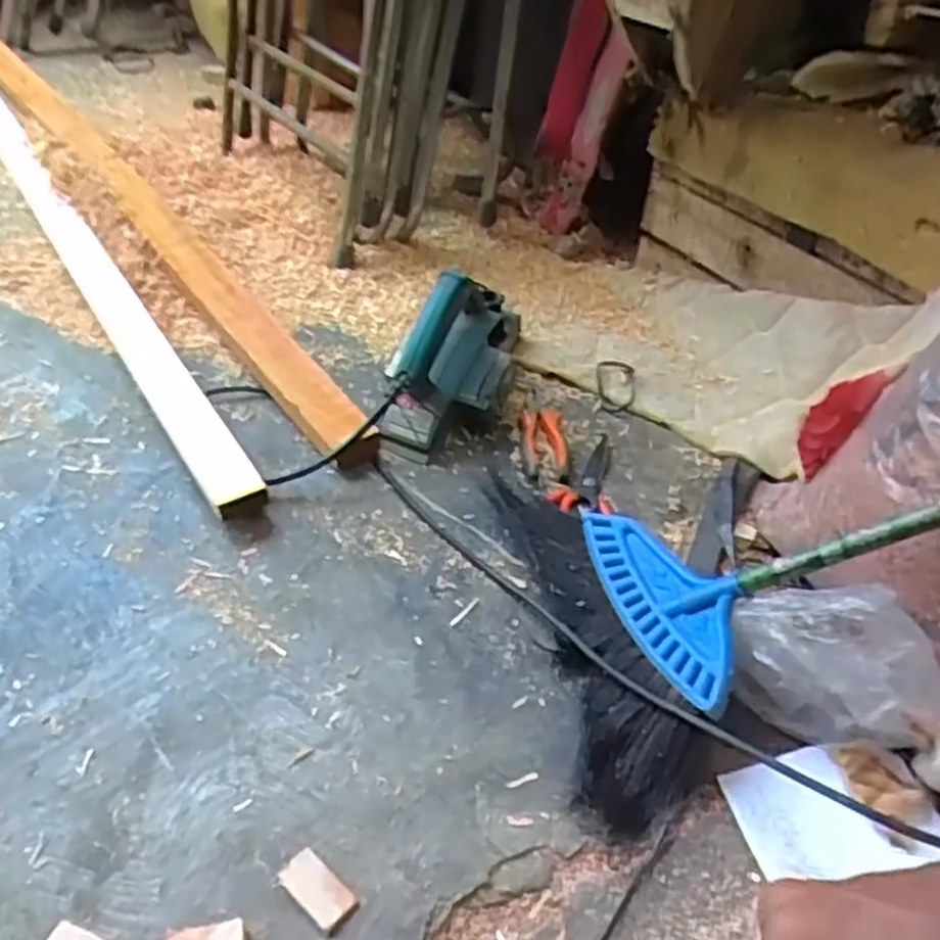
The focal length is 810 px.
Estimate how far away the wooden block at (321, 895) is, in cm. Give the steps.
Edges: (289, 861), (343, 918)
Physical span across the view ≈ 5.7 cm
Span in pixels = √((343 − 289)² + (918 − 861)²) = 79 px
Depth = focal length × physical span / span in pixels = 810 × 5.7 / 79 = 58.4 cm
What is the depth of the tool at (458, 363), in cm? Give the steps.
Edges: (496, 291), (410, 450)
Physical span across the view ≈ 21.1 cm
Span in pixels = √((496 − 410)² + (450 − 291)²) = 181 px
Depth = focal length × physical span / span in pixels = 810 × 21.1 / 181 = 94.4 cm
